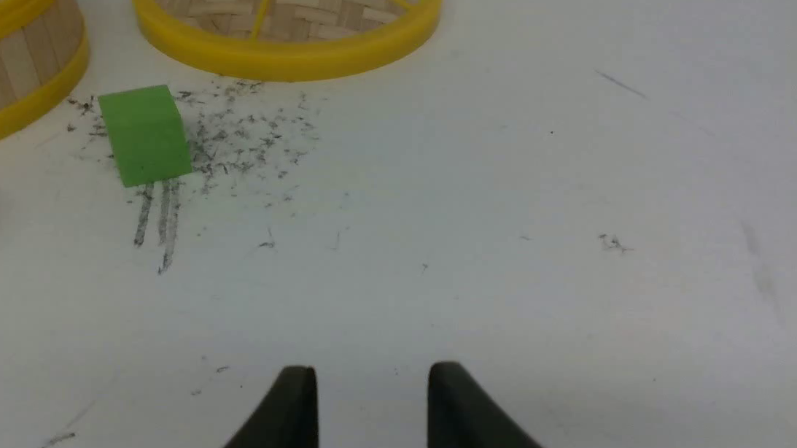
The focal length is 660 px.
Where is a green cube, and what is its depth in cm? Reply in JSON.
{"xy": [141, 111], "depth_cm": 30.7}
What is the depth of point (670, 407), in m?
0.232
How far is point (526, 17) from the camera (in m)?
0.444
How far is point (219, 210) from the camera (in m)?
0.304
